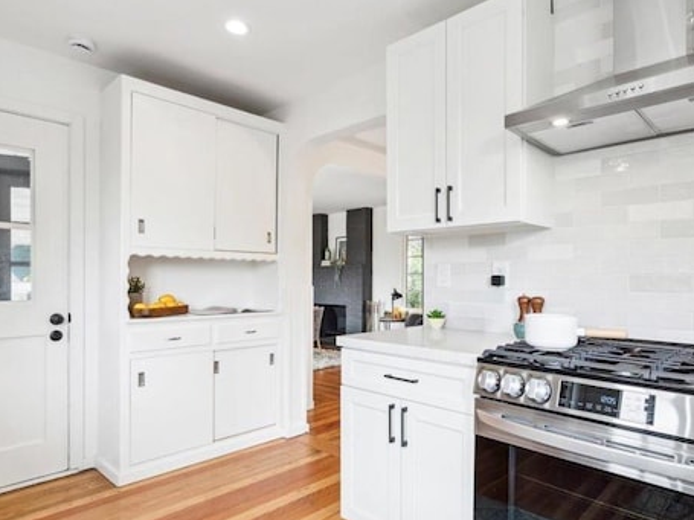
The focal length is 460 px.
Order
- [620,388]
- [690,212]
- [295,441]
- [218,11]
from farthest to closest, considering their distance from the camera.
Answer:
1. [295,441]
2. [218,11]
3. [690,212]
4. [620,388]

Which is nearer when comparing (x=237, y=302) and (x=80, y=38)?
(x=80, y=38)

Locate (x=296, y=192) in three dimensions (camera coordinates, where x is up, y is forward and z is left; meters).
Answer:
(0.53, 3.64, 0.39)

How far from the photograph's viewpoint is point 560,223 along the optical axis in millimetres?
2076

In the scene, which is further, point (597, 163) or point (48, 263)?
point (48, 263)

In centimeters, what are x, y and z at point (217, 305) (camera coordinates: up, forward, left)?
(-37, 369, 103)

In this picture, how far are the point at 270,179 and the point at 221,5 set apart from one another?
1363 millimetres

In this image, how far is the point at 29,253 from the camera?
2.79m

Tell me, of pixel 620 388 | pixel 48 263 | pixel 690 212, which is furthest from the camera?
pixel 48 263

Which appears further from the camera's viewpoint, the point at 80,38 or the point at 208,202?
the point at 208,202

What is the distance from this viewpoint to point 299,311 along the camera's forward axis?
3699 millimetres

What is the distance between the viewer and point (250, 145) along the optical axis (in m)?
3.43

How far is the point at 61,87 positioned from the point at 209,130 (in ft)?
2.91

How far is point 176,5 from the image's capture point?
2350 mm

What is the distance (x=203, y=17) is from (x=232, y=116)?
88 centimetres

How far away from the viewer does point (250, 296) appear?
379cm

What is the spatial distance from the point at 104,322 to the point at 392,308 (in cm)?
596

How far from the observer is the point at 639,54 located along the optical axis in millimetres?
1723

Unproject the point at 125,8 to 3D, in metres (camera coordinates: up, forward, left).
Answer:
(1.27, 2.38, 1.11)

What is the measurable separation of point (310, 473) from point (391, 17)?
104 inches

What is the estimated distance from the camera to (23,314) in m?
2.75

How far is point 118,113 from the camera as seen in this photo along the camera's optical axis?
9.30ft

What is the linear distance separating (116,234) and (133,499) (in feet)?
4.96
